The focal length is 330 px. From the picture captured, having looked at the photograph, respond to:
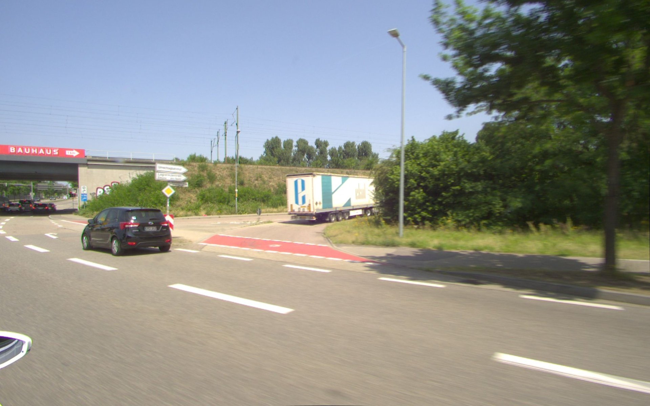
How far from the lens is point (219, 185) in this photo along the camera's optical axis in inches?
1672

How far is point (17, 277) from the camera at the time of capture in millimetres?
7359

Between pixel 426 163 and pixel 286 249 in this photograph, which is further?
pixel 426 163

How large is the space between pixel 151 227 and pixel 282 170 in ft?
134

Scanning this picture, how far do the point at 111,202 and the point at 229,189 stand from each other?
12.8m

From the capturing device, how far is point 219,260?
33.4ft

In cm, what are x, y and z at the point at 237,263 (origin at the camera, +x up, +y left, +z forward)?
(-151, 257, 966)

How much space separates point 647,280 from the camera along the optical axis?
6.58 m

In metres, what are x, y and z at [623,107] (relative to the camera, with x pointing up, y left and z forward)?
(1.95, -5.94, 6.61)

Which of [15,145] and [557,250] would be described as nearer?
[557,250]

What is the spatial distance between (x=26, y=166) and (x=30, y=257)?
134ft

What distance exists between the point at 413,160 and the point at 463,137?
3263 millimetres

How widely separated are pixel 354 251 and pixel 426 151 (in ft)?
29.5

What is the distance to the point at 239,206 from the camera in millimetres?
38008

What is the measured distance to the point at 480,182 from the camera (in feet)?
59.6

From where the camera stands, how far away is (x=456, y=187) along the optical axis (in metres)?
17.6

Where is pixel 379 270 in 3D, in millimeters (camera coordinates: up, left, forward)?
(-1599, -1465, 8984)

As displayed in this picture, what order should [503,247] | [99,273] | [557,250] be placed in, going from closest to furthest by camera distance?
1. [99,273]
2. [557,250]
3. [503,247]

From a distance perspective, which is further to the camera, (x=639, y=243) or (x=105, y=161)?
(x=105, y=161)

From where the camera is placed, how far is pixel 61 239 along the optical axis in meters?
16.0

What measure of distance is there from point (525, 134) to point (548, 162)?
182 cm

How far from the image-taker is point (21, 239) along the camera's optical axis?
15.7m

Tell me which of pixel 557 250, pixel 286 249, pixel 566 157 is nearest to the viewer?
pixel 557 250
